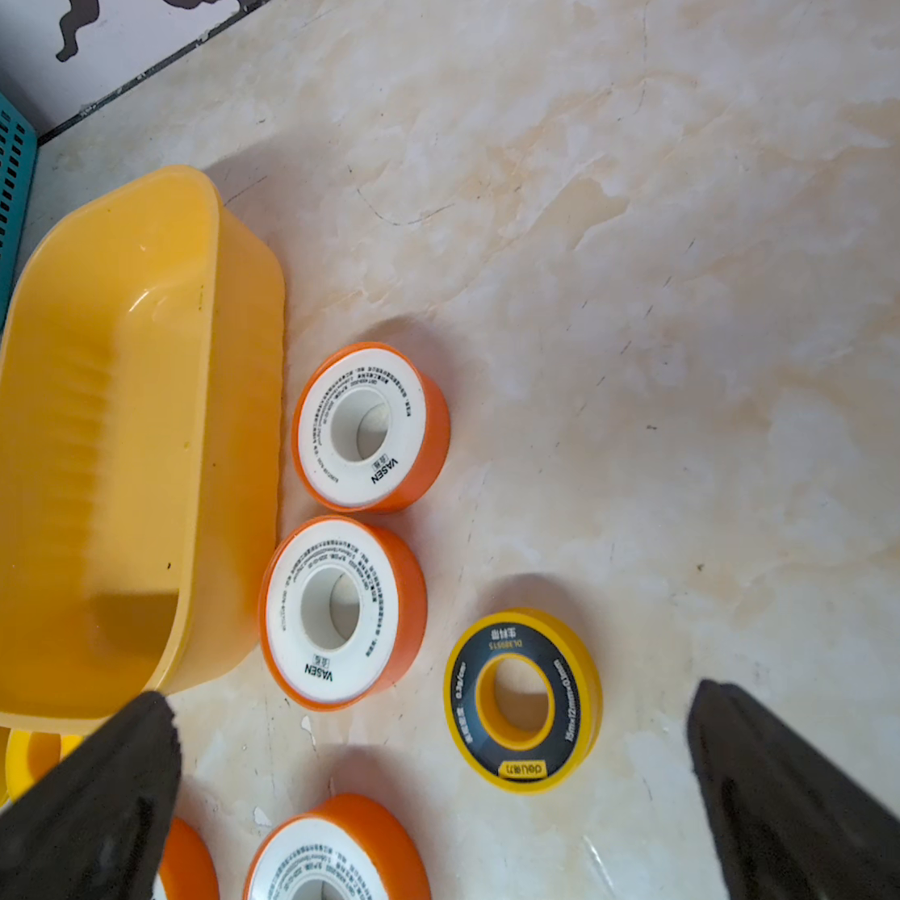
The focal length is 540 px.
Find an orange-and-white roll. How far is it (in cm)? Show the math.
Pixel: (371, 471)
Opposite edges: (311, 494), (422, 376)
Size in the image = √((422 − 311)² + (494 − 376)²) = 162 px
Physical size ≈ 7.1 cm
Distance from the camera = focal length × physical size ÷ size in the image = 540 × 7.1 ÷ 162 = 23.7 cm
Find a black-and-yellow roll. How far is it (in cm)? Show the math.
Pixel: (522, 760)
Opposite edges: (445, 701), (600, 701)
Size in the image = 600 − 445 = 155 px
Physical size ≈ 5.6 cm
Distance from the camera = focal length × physical size ÷ size in the image = 540 × 5.6 ÷ 155 = 19.5 cm
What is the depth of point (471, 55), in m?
0.305
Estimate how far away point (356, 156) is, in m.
0.324
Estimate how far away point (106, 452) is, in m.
0.345
